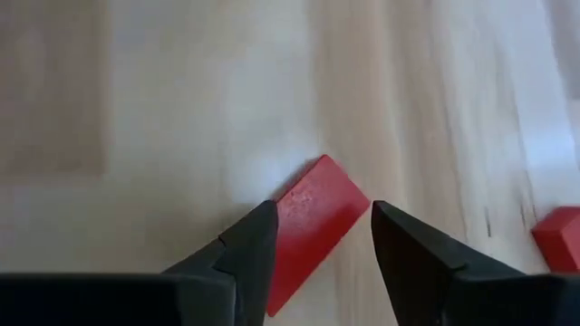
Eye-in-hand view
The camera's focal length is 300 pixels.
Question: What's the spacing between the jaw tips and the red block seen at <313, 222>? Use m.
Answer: 0.012 m

